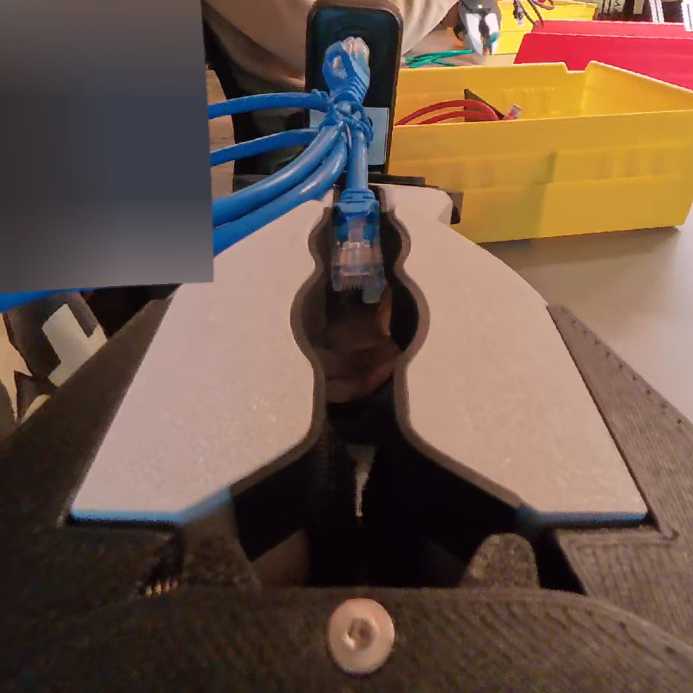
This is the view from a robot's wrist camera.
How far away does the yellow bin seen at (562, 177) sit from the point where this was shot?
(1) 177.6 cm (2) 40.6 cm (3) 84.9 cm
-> (2)
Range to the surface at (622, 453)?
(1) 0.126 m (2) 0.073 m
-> (2)
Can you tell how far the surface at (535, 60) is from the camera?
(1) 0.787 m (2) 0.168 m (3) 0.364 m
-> (1)
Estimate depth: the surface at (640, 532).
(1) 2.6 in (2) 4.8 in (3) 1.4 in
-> (1)
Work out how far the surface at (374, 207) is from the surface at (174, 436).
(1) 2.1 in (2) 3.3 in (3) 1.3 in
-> (2)
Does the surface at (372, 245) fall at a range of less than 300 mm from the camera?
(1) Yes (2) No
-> (1)
